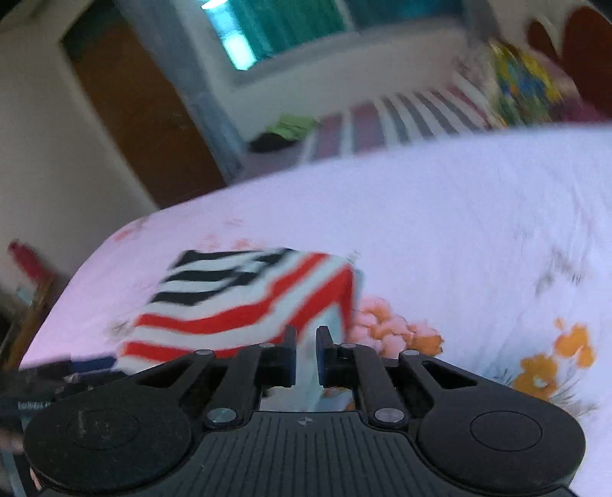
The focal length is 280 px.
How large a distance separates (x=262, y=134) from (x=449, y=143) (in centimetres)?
124.6

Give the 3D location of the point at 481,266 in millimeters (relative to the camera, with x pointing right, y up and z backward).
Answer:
(160, -3, -227)

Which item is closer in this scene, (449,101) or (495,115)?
(495,115)

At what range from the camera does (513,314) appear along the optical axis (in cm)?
18.2

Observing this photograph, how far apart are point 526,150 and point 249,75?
5.725ft

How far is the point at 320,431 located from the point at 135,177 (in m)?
2.599

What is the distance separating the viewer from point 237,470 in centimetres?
4.2

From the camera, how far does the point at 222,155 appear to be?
68.33 inches

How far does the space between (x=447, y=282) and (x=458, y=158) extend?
0.760 feet

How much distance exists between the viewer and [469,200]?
294 millimetres

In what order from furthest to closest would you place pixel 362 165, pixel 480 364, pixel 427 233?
pixel 362 165 → pixel 427 233 → pixel 480 364

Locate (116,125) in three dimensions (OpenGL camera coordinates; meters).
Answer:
(-1.533, 1.110, -1.733)

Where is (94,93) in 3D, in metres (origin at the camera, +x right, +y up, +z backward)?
(-1.739, 1.391, -1.531)

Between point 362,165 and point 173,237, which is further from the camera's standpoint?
point 173,237

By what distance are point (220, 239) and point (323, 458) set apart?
425mm

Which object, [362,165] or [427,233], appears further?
[362,165]

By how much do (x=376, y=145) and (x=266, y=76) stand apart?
3.330 ft

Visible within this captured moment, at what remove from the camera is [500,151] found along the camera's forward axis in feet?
1.098

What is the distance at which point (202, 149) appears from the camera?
6.057 feet

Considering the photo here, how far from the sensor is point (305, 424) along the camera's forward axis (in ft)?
0.182

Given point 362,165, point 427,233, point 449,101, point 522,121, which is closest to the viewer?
point 427,233

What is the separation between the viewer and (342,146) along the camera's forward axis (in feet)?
3.765

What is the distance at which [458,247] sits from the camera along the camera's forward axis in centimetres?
25.6
